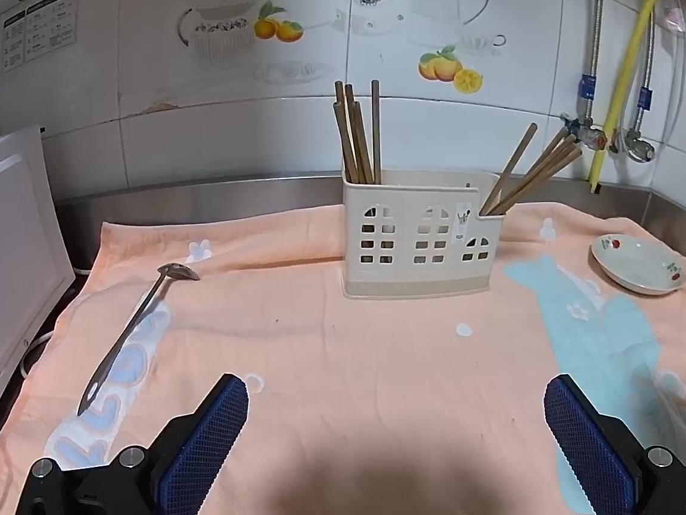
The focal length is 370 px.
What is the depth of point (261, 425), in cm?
27.6
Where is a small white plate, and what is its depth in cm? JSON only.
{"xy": [640, 266], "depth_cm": 55.9}
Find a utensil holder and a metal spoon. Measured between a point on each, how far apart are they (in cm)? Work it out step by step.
Utensil holder: at (417, 234), depth ≈ 41.2 cm
Metal spoon: at (176, 271), depth ≈ 40.6 cm
Difference in the image plane ≈ 30.1 cm
Depth difference = 41.2 − 40.6 = 0.6 cm
Distance = √(difference in the image plane² + depth difference²) = √(30.1² + 0.6²) = 30.1 cm
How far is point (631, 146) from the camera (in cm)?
55.2
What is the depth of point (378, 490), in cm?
23.9
